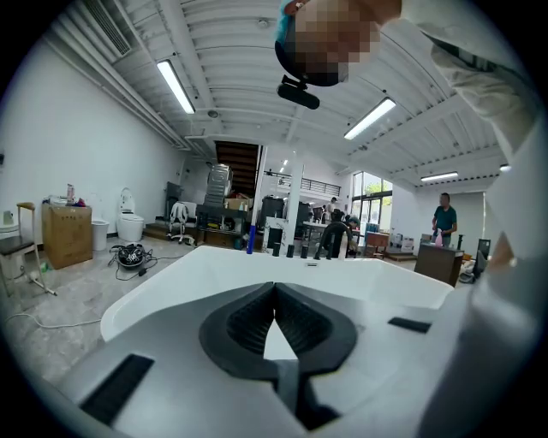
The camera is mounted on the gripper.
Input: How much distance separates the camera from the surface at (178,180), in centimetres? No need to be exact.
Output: About 363 centimetres from the camera.
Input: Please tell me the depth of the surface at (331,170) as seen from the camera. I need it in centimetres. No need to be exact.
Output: I'd say 533 centimetres.
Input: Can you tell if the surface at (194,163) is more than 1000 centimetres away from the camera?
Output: nope
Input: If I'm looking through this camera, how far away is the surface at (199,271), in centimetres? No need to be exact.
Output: Roughly 62 centimetres.
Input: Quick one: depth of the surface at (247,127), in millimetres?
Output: Maybe 2734 millimetres.
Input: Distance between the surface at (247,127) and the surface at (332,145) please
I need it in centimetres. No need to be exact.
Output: About 224 centimetres, straight-line.
